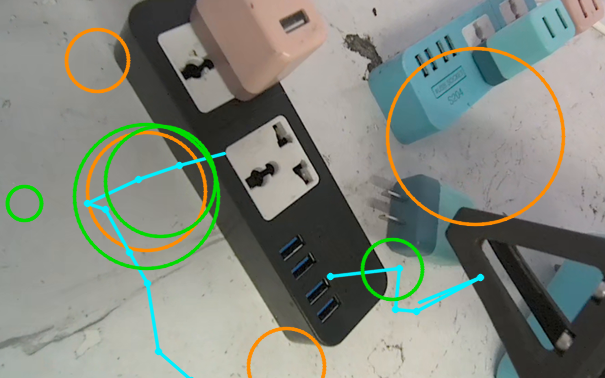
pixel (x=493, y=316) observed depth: 0.18 metres
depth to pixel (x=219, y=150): 0.19 metres
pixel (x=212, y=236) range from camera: 0.22 metres
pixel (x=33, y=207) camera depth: 0.19 metres
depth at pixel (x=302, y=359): 0.23 metres
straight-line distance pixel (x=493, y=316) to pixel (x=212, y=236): 0.13 metres
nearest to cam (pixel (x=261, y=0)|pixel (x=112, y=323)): pixel (x=261, y=0)
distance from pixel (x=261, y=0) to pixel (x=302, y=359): 0.16 metres
